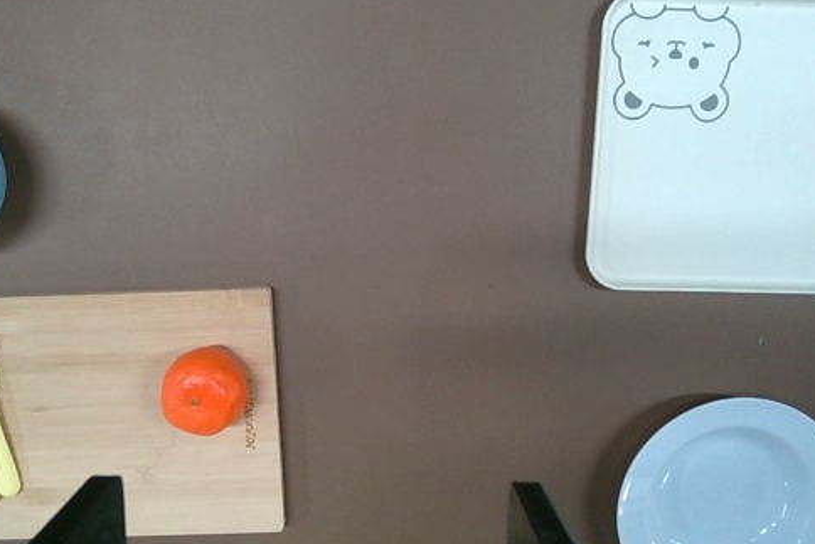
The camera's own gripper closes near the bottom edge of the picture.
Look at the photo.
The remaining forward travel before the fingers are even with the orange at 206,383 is 38.0 cm.
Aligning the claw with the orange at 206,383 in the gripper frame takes 11.9 cm left and 6.5 cm down.
